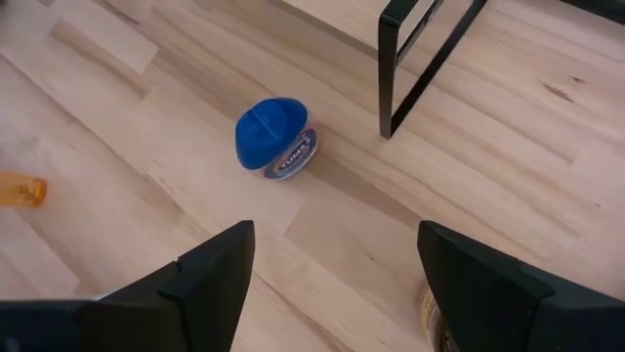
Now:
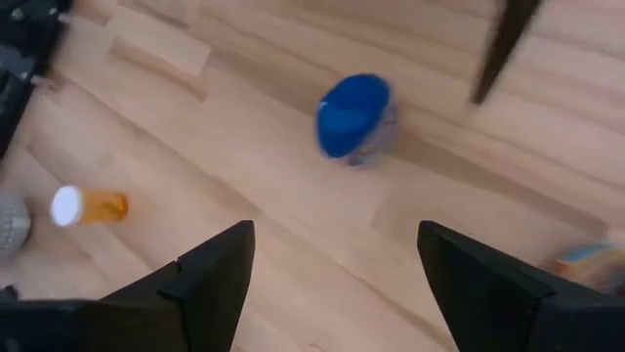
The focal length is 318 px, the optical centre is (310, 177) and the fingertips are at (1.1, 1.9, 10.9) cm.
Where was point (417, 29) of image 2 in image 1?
[343, 65]
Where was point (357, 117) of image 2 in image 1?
[270, 136]
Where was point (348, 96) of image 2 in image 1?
[264, 115]
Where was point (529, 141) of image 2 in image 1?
[424, 175]
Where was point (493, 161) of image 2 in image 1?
[393, 189]
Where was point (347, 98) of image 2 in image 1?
[263, 117]
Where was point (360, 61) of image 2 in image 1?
[292, 83]
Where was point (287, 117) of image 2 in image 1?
[218, 124]
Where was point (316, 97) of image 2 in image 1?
[245, 109]
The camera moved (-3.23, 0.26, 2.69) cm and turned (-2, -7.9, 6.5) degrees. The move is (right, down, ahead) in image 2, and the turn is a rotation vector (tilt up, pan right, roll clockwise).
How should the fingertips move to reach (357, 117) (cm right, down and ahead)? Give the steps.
In image 1: (270, 136)
Lens distortion: small
Without the rotation = (270, 136) rotated by (2, 7.9, -6.5) degrees = (309, 127)
Parallax in x = 309 - 357 = -48 px
Pixels from centre = 309 - 310 = -1 px
Depth = (focal length * move right - pixels from centre * move ahead) / parallax = (318 * (-3.23) - (-1) * 2.69) / (-48) = (-1027.14 - (-2.69)) / (-48) = -1024.45 / (-48) = 21.3 cm
Right of the camera = (x - centre x) * depth / focal length = (357 - 310) * 21.3 / 318 = 3.1 cm
Down from the camera = (y - centre y) * depth / focal length = (117 - 177) * 21.3 / 318 = -4.0 cm
Offset = (right, down, depth) - fingertips = (3.1, -4.0, 21.3) - (1.1, 1.9, 10.9) = (2.0, -5.9, 10.4) cm
Would closing now pinch that exact spot? no
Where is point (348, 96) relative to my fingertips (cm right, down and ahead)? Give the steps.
In image 1: (264, 115)
Lens distortion: small
Without the rotation = (264, 115) rotated by (2, 7.9, -6.5) degrees = (301, 107)
Parallax in x = 301 - 348 = -47 px
Pixels from centre = 301 - 310 = -9 px
Depth = (focal length * move right - pixels from centre * move ahead) / parallax = (318 * (-3.23) - (-9) * 2.69) / (-47) = (-1027.14 - (-24.21)) / (-47) = -1002.93 / (-47) = 21.3 cm
Right of the camera = (x - centre x) * depth / focal length = (348 - 310) * 21.3 / 318 = 2.5 cm
Down from the camera = (y - centre y) * depth / focal length = (96 - 177) * 21.3 / 318 = -5.4 cm
Offset = (right, down, depth) - fingertips = (2.5, -5.4, 21.3) - (1.1, 1.9, 10.9) = (1.4, -7.3, 10.4) cm
Would closing now pinch that exact spot? no
